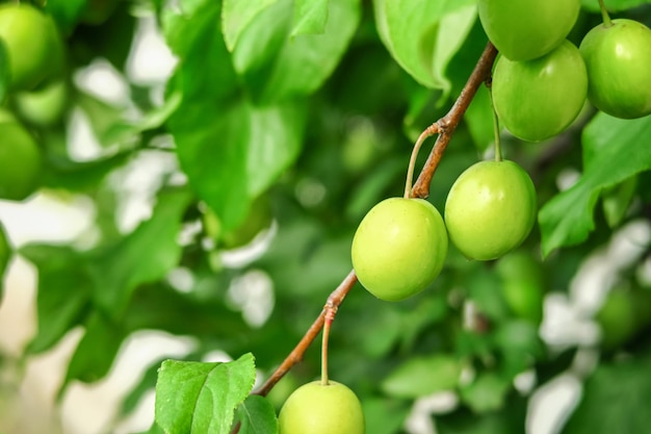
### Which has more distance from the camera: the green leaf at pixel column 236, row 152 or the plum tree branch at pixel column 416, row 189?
The green leaf

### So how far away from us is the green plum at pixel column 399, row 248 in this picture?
About 0.427 m

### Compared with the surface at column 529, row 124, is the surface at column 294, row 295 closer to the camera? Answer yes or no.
No

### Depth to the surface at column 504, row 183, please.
About 0.439 m

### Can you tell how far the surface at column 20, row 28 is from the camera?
About 0.583 m

